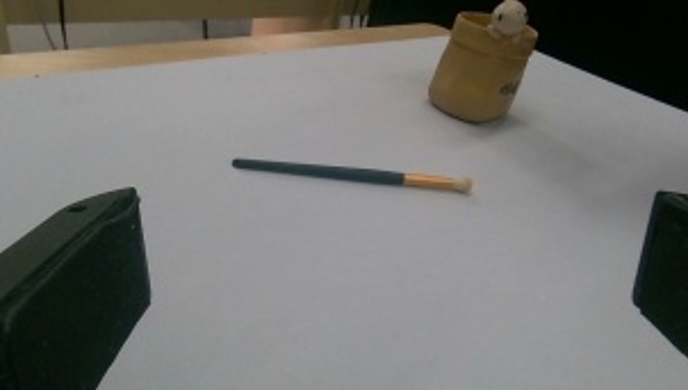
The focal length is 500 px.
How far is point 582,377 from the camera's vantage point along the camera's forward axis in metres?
0.219

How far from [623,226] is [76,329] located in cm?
35.0

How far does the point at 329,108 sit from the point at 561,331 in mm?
248

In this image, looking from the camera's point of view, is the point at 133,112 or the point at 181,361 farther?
the point at 133,112

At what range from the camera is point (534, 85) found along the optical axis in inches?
21.83

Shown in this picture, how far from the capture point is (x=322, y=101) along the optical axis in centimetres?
41.8

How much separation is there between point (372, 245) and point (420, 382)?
0.085 m

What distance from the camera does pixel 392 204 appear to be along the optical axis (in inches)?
12.11

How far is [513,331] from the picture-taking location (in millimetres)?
235

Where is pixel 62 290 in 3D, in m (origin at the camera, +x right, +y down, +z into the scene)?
(-0.037, 0.013, 0.065)

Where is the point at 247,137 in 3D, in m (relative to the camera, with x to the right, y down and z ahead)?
(-0.067, -0.039, 0.343)

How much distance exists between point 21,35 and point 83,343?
5.443 feet

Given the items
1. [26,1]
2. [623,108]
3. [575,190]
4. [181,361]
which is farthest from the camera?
[26,1]

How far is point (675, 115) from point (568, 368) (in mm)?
458

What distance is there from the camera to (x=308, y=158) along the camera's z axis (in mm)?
335

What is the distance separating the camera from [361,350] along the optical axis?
0.209m

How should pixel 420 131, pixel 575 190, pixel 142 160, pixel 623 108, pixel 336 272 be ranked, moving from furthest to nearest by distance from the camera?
pixel 623 108 > pixel 420 131 > pixel 575 190 > pixel 142 160 > pixel 336 272

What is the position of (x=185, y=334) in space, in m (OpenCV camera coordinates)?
(-0.064, 0.056, 0.199)

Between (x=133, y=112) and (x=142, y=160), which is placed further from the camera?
(x=133, y=112)

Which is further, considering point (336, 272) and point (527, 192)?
point (527, 192)

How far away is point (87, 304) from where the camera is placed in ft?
0.232

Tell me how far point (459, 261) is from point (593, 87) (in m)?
0.423

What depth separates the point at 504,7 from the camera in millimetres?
384
